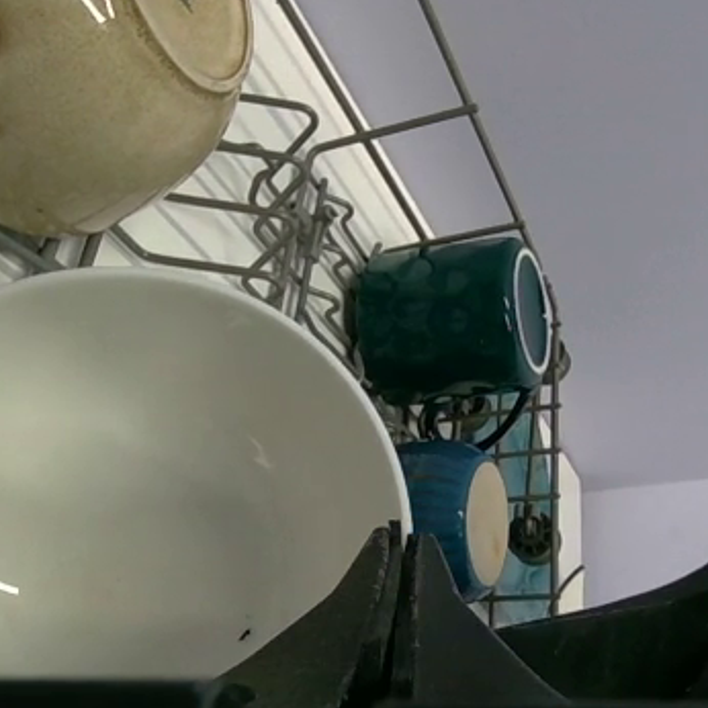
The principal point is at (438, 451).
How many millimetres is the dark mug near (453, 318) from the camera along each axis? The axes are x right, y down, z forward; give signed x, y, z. (7, -68, 413)
